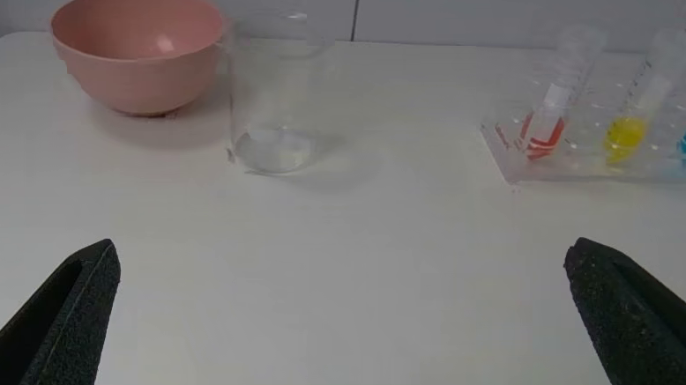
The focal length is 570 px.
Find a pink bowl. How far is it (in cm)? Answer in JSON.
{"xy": [136, 34], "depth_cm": 54.1}
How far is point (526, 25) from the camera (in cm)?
65.2
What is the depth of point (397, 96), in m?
0.550
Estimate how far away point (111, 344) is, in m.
0.349
